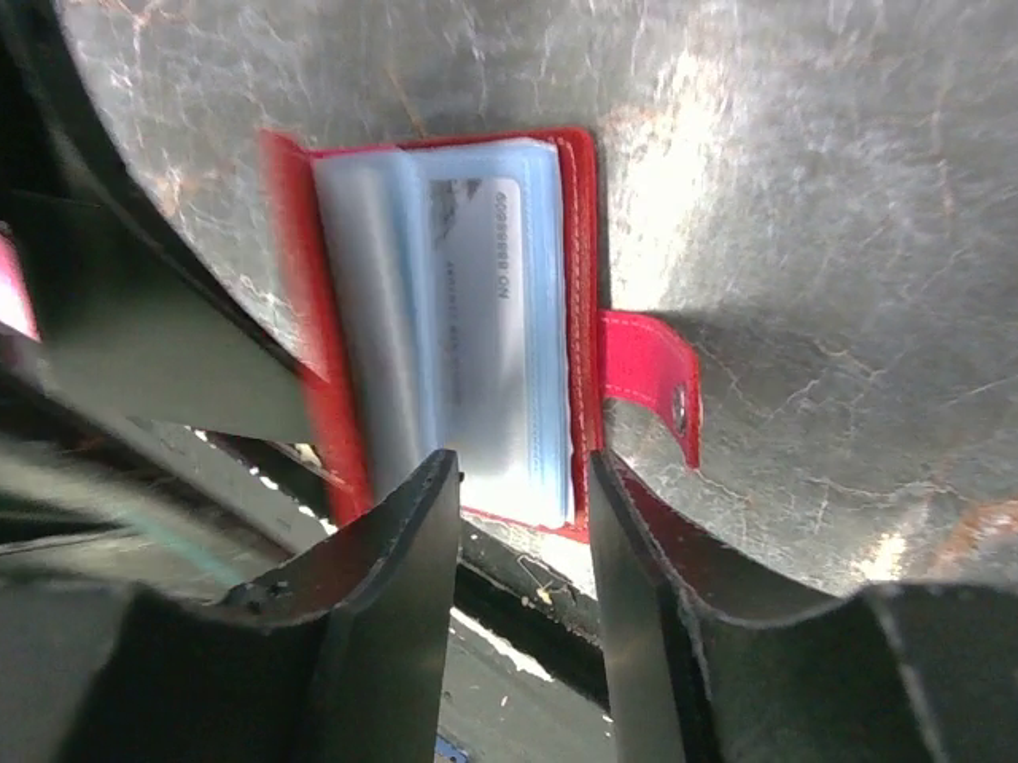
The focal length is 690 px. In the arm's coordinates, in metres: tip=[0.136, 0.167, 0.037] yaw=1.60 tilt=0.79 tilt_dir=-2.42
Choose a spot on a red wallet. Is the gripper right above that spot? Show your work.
Red wallet: at (633, 361)
Where the gripper would land: (589, 422)
Gap right in the picture ≈ 0.010 m
Gap up in the picture ≈ 0.017 m
Picture right, in the arm's axes = (cos(yaw), sin(yaw)) = (cos(1.60), sin(1.60)) = (-0.029, 1.000)
Picture up, in the arm's axes = (-sin(yaw), cos(yaw)) = (-1.000, -0.029)
Move = gap right × picture right + gap up × picture up = 0.010 × (-0.029, 1.000) + 0.017 × (-1.000, -0.029) = (-0.017, 0.010) m
Goal = tip + move = (0.136, 0.167) + (-0.017, 0.010) = (0.119, 0.177) m
Distance to move = √((-0.017)² + 0.010²) = 0.01972 m
Lined up (within 0.02 m)? 0.01972 < 0.02, so yes
